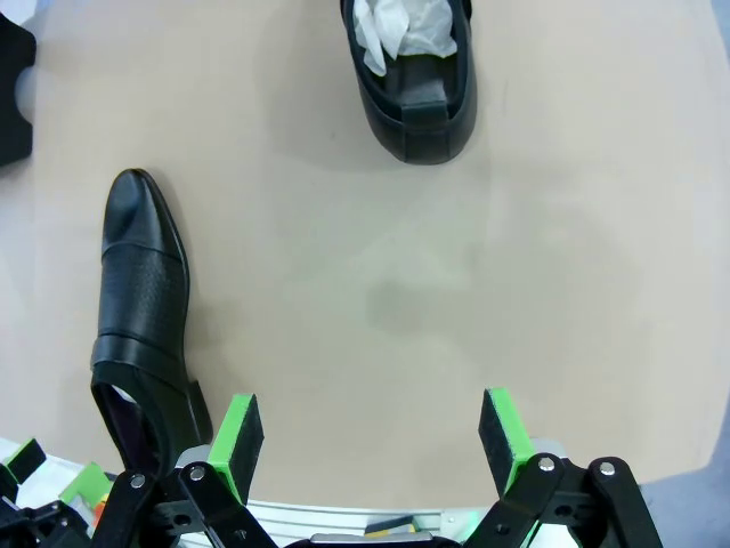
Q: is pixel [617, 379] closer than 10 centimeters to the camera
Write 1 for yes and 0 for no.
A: 0
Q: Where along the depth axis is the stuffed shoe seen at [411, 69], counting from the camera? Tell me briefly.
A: Estimated at 22.4 centimeters.
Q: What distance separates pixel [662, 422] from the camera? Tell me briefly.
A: The camera is 30.5 centimeters from pixel [662, 422].
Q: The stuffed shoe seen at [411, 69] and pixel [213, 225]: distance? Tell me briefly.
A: roughly 20.4 centimeters
